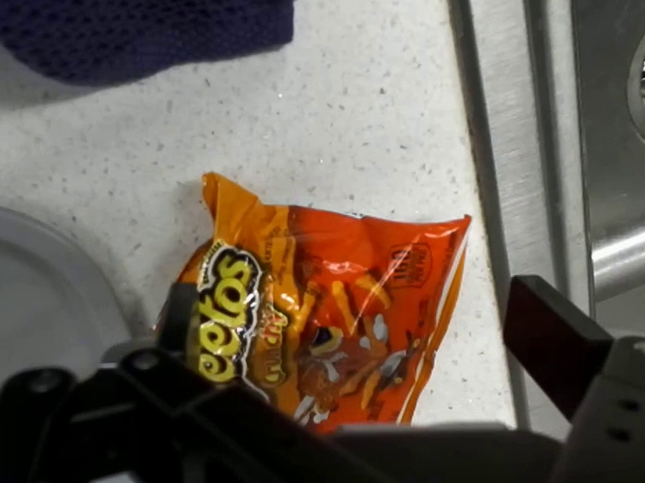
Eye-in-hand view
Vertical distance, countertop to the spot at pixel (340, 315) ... 4.5cm.
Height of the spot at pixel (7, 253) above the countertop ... 0.0cm.
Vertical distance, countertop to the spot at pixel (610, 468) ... 16.4cm.
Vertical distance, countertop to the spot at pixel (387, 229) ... 2.3cm.
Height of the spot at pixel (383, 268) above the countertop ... 3.5cm.
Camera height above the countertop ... 21.1cm.
